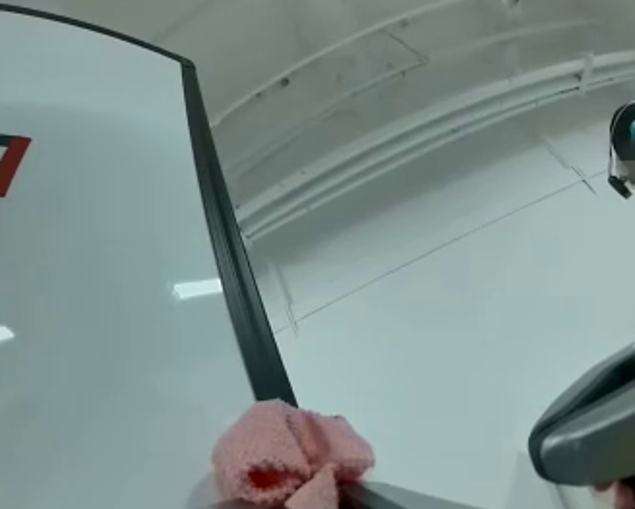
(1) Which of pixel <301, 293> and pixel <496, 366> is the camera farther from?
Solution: pixel <301, 293>
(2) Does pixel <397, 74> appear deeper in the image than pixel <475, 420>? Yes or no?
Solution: Yes.
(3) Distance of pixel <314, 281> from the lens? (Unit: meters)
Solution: 2.33
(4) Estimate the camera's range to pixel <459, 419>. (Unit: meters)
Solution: 1.50
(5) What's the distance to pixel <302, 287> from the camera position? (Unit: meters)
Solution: 2.35
